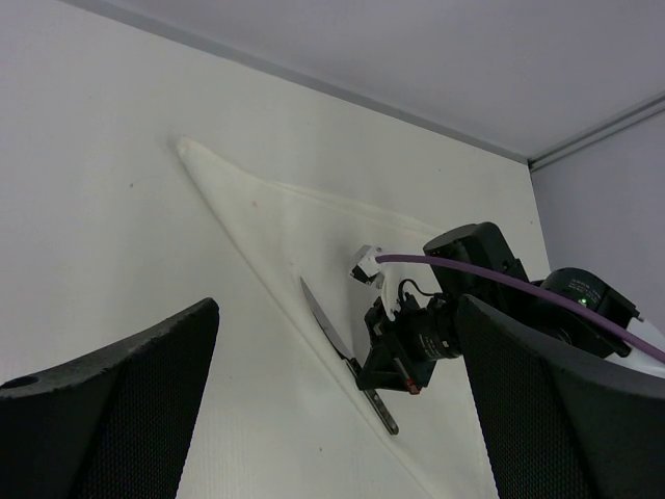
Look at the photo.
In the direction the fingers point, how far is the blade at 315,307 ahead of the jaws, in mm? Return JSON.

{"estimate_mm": 191}

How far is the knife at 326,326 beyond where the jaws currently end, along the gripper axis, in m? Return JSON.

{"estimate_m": 0.172}

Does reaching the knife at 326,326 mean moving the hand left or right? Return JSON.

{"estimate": "left"}

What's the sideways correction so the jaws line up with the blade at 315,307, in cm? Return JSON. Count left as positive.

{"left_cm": 2.7}

